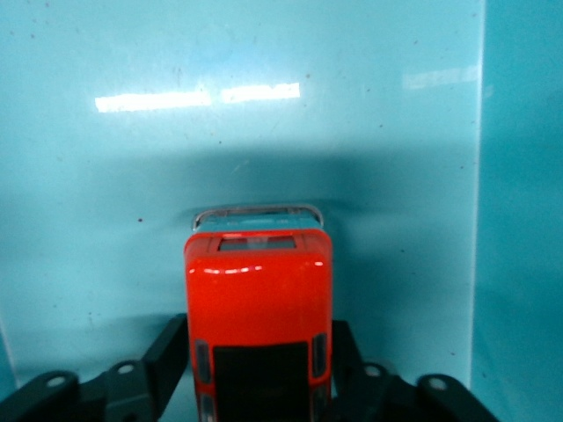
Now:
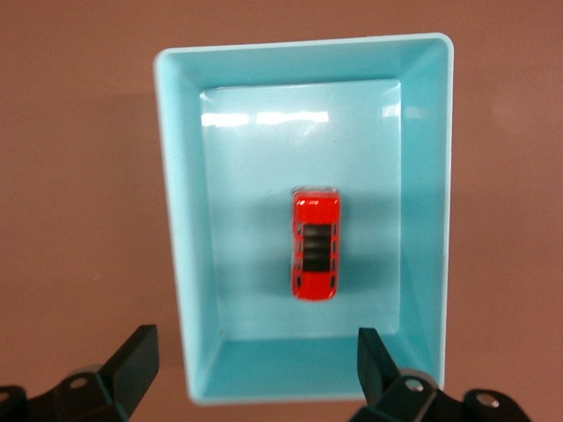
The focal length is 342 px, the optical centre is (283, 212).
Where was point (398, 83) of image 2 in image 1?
out of view
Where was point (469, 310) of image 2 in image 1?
out of view
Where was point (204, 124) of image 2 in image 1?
out of view
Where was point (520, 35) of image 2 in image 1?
out of view
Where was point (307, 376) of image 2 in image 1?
out of view
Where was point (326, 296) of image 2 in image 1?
out of view
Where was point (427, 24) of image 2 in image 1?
out of view
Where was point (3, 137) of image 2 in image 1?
out of view
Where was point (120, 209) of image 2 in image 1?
out of view
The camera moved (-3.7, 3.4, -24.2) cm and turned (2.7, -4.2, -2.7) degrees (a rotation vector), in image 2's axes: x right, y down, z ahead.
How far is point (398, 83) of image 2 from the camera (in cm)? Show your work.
In image 1: out of view, so can't triangulate
Depth by eye ~ 37.1 cm
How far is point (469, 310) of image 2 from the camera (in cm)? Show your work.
In image 1: out of view, so can't triangulate
Depth by eye ~ 40.9 cm
